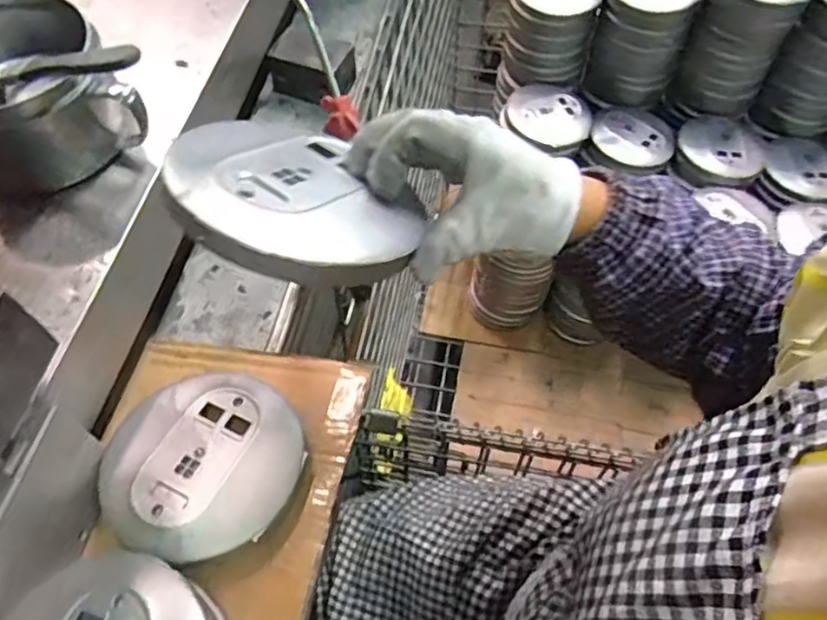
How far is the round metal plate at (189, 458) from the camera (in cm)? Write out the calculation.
Endpoints: (98, 468), (303, 468)
Actual size ≈ 14.1 cm
Size in the image = 303 - 98 = 205 px
Focal length ≈ 630 px
Distance = focal length × actual size / size in the image = 630 × 14.1 / 205 = 43.3 cm
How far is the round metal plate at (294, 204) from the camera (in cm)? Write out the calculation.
Endpoints: (160, 171), (423, 235)
Actual size ≈ 13.9 cm
Size in the image = √((423 - 160)² + (235 - 171)²) = 271 px
Distance = focal length × actual size / size in the image = 630 × 13.9 / 271 = 32.3 cm
